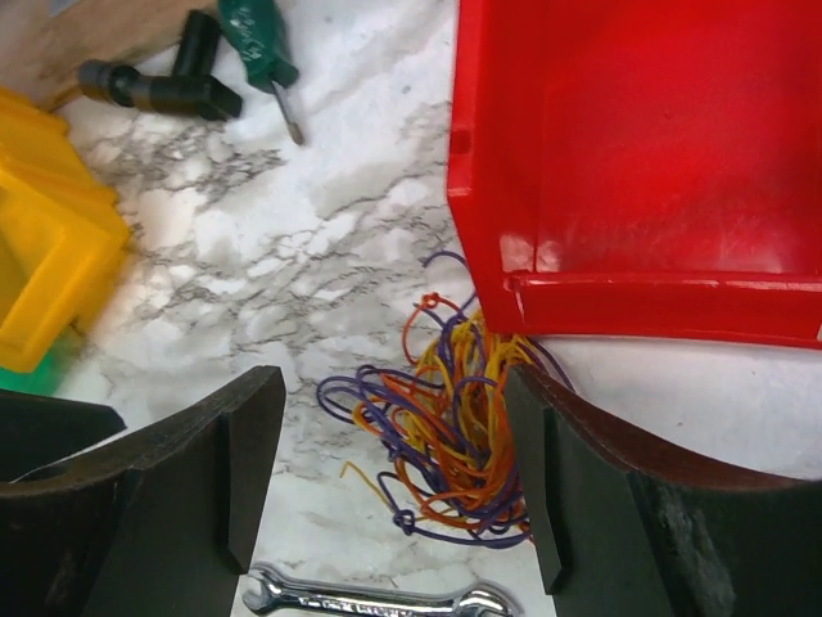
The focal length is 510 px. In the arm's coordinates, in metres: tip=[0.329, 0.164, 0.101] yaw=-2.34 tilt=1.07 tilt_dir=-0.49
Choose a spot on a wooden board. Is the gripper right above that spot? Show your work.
Wooden board: at (44, 48)
Where the gripper would land: (465, 377)
Error right in the image ≈ -0.334 m
Error up in the image ≈ 0.250 m
Image right, in the arm's axes = (cos(yaw), sin(yaw)) = (cos(-2.34), sin(-2.34)) = (-0.696, -0.718)
Image up, in the arm's axes = (-sin(yaw), cos(yaw)) = (0.718, -0.696)
Move = error right × image right + error up × image up = -0.334 × (-0.696, -0.718) + 0.250 × (0.718, -0.696) = (0.412, 0.066) m
Target = tip + move = (0.329, 0.164) + (0.412, 0.066) = (0.741, 0.230) m
Distance to move = √(0.412² + 0.066²) = 0.417 m
Lined up (within 0.02 m)? 0.417 ≥ 0.02, so no
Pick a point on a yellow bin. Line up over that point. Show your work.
Yellow bin: at (64, 237)
Where the gripper would land: (465, 377)
Error right in the image ≈ -0.241 m
Error up in the image ≈ 0.084 m
Image right, in the arm's axes = (cos(yaw), sin(yaw)) = (cos(-2.34), sin(-2.34)) = (-0.696, -0.718)
Image up, in the arm's axes = (-sin(yaw), cos(yaw)) = (0.718, -0.696)
Move = error right × image right + error up × image up = -0.241 × (-0.696, -0.718) + 0.084 × (0.718, -0.696) = (0.228, 0.115) m
Target = tip + move = (0.329, 0.164) + (0.228, 0.115) = (0.557, 0.279) m
Distance to move = √(0.228² + 0.115²) = 0.255 m
Lined up before moving (within 0.02 m)? 0.255 ≥ 0.02, so no
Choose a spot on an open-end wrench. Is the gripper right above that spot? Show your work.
Open-end wrench: at (280, 591)
Where the gripper would land: (465, 377)
Error right in the image ≈ -0.116 m
Error up in the image ≈ -0.110 m
Image right, in the arm's axes = (cos(yaw), sin(yaw)) = (cos(-2.34), sin(-2.34)) = (-0.696, -0.718)
Image up, in the arm's axes = (-sin(yaw), cos(yaw)) = (0.718, -0.696)
Move = error right × image right + error up × image up = -0.116 × (-0.696, -0.718) + (-0.110) × (0.718, -0.696) = (0.002, 0.160) m
Target = tip + move = (0.329, 0.164) + (0.002, 0.160) = (0.331, 0.324) m
Distance to move = √(0.002² + 0.160²) = 0.160 m
Lined up (within 0.02 m)? 0.160 ≥ 0.02, so no
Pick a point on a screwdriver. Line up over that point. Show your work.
Screwdriver: at (252, 25)
Where the gripper would land: (465, 377)
Error right in the image ≈ -0.112 m
Error up in the image ≈ 0.186 m
Image right, in the arm's axes = (cos(yaw), sin(yaw)) = (cos(-2.34), sin(-2.34)) = (-0.696, -0.718)
Image up, in the arm's axes = (-sin(yaw), cos(yaw)) = (0.718, -0.696)
Move = error right × image right + error up × image up = -0.112 × (-0.696, -0.718) + 0.186 × (0.718, -0.696) = (0.211, -0.049) m
Target = tip + move = (0.329, 0.164) + (0.211, -0.049) = (0.540, 0.115) m
Distance to move = √(0.211² + (-0.049)²) = 0.217 m
Lined up before moving (within 0.02 m)? 0.217 ≥ 0.02, so no
